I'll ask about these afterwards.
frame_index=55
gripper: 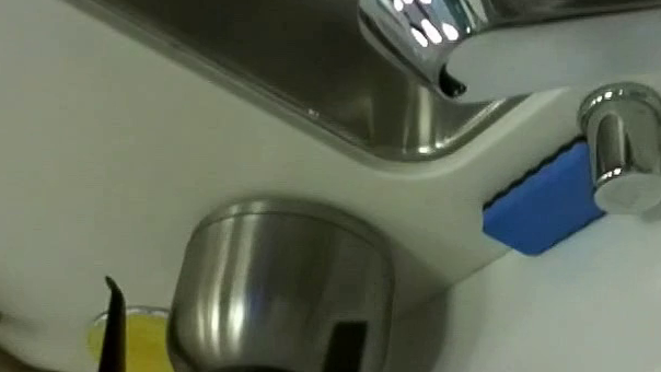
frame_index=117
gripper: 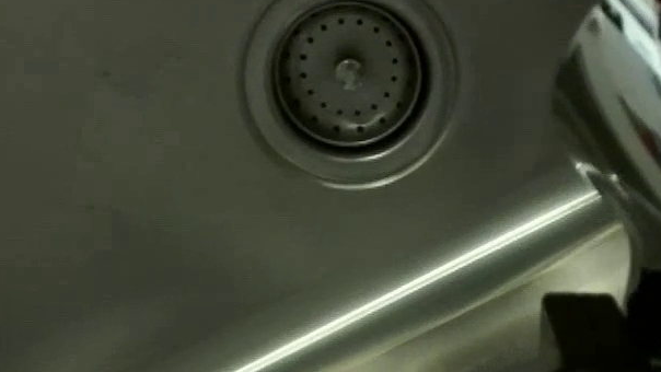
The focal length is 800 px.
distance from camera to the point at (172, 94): 43.7cm
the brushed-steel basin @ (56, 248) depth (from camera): 46.4cm
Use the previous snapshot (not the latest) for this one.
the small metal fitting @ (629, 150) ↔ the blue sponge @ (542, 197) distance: 8.8cm
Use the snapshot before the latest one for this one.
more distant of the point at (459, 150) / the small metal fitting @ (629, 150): the point at (459, 150)
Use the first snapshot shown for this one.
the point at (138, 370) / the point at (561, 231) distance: 46.2cm
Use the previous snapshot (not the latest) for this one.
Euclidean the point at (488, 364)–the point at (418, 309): 12.2cm
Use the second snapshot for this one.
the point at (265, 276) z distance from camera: 47.7cm
